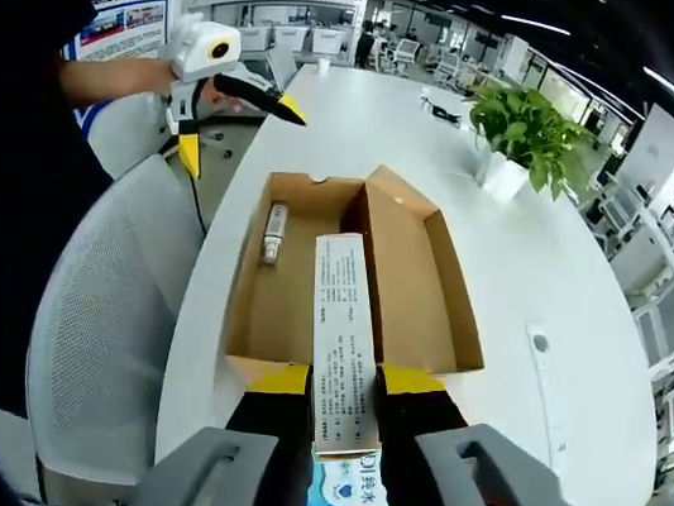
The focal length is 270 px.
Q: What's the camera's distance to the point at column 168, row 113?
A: The point at column 168, row 113 sits about 8.8 in away.
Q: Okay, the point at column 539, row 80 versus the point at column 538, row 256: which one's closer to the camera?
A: The point at column 538, row 256 sits closer.
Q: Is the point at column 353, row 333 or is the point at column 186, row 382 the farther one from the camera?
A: Probably the point at column 186, row 382.
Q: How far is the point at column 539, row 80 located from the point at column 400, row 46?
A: 132.4 in
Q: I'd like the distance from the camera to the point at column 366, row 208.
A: Depth: 15.3 in.
